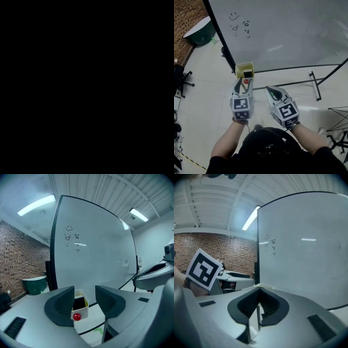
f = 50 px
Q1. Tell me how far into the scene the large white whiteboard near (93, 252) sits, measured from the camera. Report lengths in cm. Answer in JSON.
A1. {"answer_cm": 31.1}

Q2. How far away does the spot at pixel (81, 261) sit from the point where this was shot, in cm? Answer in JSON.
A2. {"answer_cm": 27.5}

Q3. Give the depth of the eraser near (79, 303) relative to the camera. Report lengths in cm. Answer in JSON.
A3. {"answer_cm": 18.0}

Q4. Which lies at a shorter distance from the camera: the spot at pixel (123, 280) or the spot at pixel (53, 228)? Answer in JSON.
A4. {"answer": "spot at pixel (53, 228)"}

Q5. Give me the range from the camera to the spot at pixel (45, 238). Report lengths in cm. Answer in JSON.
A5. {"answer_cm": 263.7}

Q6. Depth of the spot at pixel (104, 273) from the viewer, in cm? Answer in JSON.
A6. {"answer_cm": 34.0}

